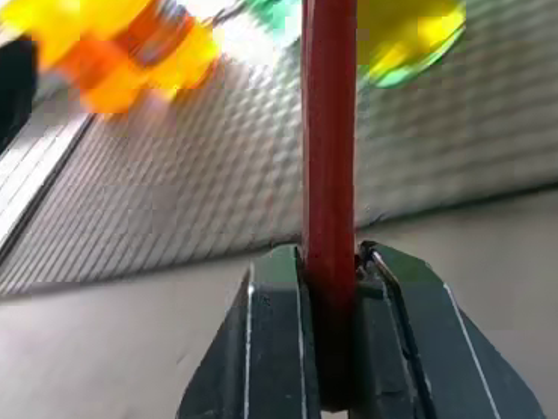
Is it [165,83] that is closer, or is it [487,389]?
[487,389]

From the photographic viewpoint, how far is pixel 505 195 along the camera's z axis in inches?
7.95

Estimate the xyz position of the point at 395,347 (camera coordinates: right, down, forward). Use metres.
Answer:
(0.014, 0.016, 0.070)

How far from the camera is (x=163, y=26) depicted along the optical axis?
438 mm

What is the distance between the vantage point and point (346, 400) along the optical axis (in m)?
0.079

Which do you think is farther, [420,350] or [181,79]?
[181,79]

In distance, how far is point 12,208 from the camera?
1.570ft

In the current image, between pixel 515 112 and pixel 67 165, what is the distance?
14.97 inches

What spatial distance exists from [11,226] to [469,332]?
0.454m

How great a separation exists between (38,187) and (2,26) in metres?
0.128

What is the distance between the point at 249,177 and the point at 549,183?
0.155 metres

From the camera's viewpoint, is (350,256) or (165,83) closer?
(350,256)

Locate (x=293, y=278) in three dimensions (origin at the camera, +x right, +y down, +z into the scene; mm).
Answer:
(2, 9, 81)

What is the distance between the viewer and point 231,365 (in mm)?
68

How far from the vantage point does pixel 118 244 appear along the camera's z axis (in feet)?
1.133

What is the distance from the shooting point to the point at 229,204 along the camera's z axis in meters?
0.303

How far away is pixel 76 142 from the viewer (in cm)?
51.5

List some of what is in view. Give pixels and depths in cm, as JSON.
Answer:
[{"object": "red bottle opener", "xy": [328, 59], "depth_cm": 8.1}]
